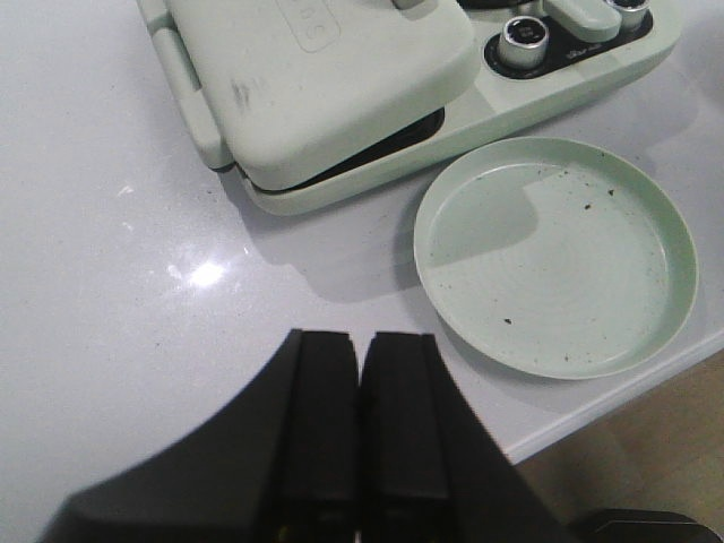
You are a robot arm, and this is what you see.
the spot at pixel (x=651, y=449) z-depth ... 107 cm
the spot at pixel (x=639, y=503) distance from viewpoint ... 103 cm
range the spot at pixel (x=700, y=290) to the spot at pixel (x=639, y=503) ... 84 cm
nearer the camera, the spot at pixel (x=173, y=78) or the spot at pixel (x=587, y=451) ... the spot at pixel (x=173, y=78)
